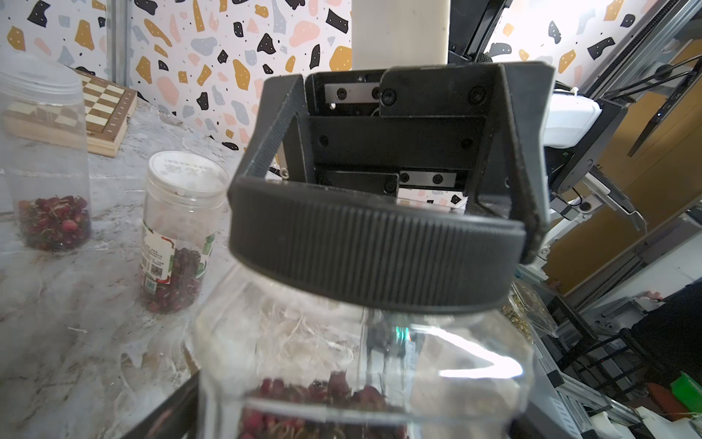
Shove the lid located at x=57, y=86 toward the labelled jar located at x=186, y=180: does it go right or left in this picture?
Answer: right
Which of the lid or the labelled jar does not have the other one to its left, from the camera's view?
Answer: the lid
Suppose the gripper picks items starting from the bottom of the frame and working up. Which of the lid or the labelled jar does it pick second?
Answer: the lid
